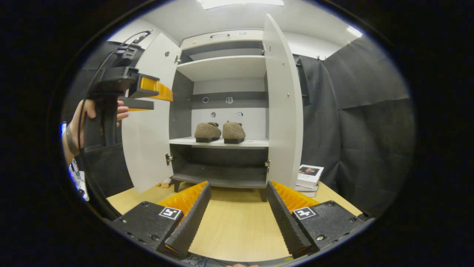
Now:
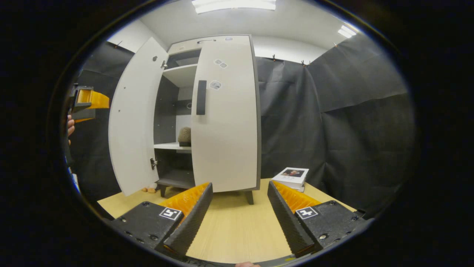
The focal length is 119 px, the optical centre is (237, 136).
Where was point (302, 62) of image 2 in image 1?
[317, 57]
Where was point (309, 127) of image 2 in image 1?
[325, 123]
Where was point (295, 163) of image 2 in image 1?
[311, 161]
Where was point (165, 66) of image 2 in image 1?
[178, 61]
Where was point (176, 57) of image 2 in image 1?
[189, 52]
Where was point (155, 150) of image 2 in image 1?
[171, 145]
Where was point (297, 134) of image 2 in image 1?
[314, 130]
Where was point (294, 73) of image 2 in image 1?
[310, 69]
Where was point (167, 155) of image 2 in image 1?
[183, 151]
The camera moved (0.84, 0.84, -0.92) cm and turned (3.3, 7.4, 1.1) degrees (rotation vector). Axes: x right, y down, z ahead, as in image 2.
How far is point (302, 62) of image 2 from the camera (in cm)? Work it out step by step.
Same point in image 1: (317, 57)
Lens distortion: too large to triangulate
Depth ≈ 98.0 cm
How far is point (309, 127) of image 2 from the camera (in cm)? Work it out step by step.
Same point in image 1: (325, 123)
Lens distortion: too large to triangulate
Depth ≈ 99.3 cm
